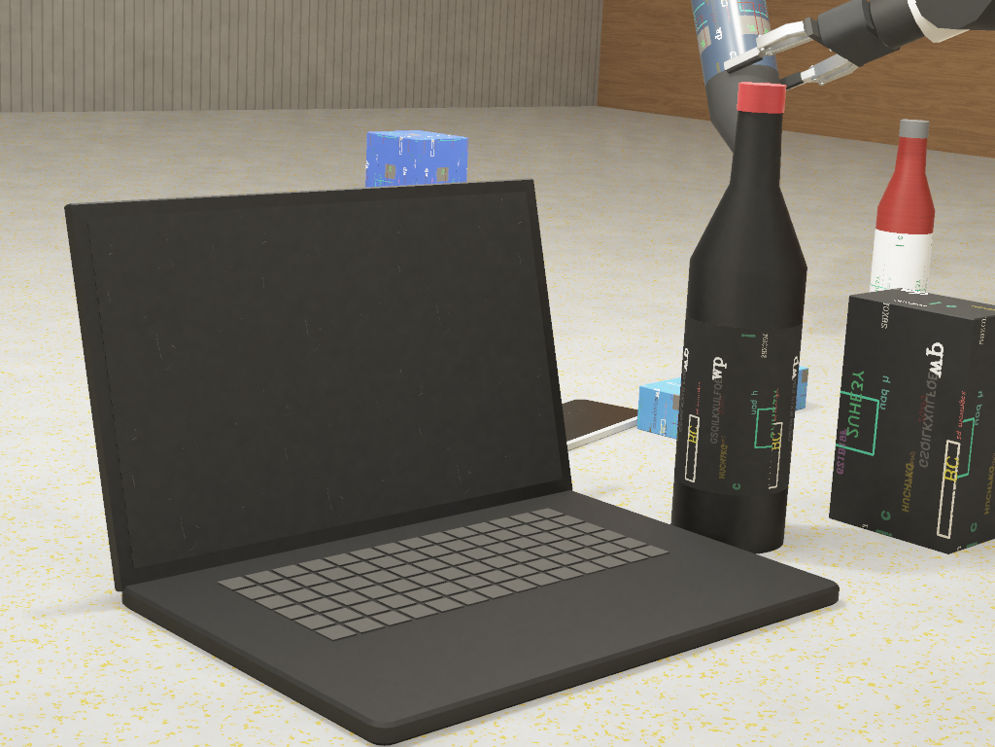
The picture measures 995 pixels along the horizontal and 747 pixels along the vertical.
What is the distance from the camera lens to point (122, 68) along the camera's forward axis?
4.195 m

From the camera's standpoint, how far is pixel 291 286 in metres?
1.108

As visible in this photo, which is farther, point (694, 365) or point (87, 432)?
point (87, 432)

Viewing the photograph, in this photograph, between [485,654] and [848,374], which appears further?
[848,374]

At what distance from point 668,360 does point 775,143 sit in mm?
632

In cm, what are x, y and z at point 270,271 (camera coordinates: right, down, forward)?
(-13.9, -6.2, 109.8)

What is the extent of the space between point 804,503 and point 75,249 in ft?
1.842

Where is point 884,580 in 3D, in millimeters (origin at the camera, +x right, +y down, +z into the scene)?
(245, 130, 1132)

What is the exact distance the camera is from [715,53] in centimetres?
182.7

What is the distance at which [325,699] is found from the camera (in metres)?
0.880

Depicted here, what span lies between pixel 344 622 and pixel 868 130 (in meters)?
3.623

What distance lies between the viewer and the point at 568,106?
5.073m

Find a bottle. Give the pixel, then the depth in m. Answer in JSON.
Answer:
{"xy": [742, 346], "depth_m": 1.138}

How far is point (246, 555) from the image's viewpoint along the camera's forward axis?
107.4 centimetres

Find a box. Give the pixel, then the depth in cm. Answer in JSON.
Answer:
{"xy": [917, 419], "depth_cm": 119.4}

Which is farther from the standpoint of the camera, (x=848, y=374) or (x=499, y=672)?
(x=848, y=374)

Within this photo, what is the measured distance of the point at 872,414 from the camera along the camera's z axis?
122.0 centimetres

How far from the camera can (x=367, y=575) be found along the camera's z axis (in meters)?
1.055

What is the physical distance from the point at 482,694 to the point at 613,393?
734mm
